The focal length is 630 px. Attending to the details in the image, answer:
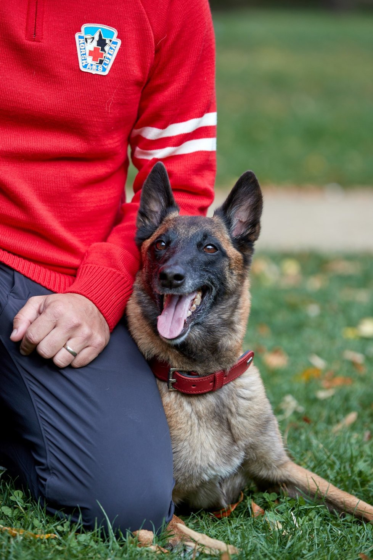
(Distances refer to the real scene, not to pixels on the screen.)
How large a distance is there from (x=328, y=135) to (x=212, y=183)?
9.81 metres

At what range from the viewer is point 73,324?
2168mm

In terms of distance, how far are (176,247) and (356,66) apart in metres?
16.5

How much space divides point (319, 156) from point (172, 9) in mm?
9103

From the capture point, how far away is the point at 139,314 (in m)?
2.48

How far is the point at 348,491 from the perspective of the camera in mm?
2600

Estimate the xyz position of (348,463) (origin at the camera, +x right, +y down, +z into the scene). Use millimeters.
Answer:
(706, 803, 2754)

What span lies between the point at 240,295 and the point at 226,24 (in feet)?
72.6

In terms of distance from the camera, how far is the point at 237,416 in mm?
2418

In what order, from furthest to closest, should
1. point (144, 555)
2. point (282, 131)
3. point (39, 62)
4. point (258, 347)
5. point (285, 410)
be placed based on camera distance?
point (282, 131), point (258, 347), point (285, 410), point (39, 62), point (144, 555)

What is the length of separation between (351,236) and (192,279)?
6012 millimetres

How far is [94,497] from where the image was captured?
210 centimetres

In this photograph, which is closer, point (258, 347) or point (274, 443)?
point (274, 443)

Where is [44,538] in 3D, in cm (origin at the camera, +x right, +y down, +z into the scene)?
(-44, 81, 196)

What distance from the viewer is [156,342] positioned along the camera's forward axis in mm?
2451

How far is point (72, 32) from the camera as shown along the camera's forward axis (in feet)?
7.64

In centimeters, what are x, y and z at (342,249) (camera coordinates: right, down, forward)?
(178, -35, 721)

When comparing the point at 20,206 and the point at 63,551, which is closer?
the point at 63,551

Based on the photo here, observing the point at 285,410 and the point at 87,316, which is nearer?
the point at 87,316

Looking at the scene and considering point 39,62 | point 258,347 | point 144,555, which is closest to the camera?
point 144,555

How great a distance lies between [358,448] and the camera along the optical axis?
2877 millimetres

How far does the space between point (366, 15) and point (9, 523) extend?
3022 cm

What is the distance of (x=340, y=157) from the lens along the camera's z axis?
1112 centimetres
